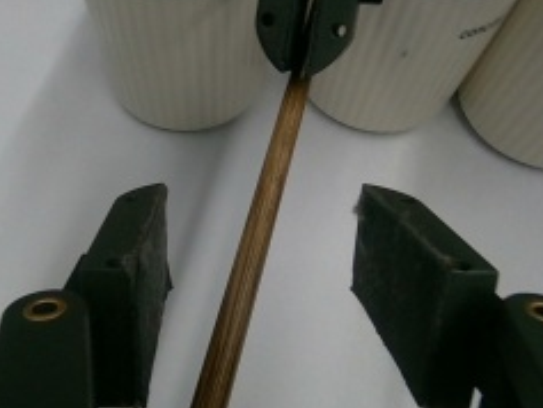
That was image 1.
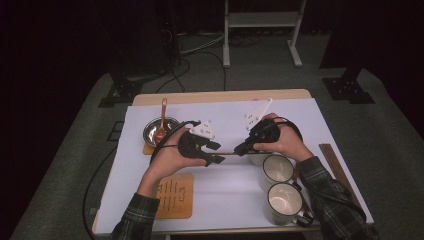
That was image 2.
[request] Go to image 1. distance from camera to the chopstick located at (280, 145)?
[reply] About 12.1 cm
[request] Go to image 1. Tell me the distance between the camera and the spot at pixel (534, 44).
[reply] About 21.6 cm
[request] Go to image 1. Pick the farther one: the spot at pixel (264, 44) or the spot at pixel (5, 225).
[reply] The spot at pixel (5, 225)
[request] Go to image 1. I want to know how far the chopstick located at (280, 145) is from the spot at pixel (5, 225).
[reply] About 17.1 cm
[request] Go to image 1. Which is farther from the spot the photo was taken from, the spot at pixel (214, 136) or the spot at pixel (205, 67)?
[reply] The spot at pixel (214, 136)
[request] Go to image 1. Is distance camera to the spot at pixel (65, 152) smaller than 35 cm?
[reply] Yes
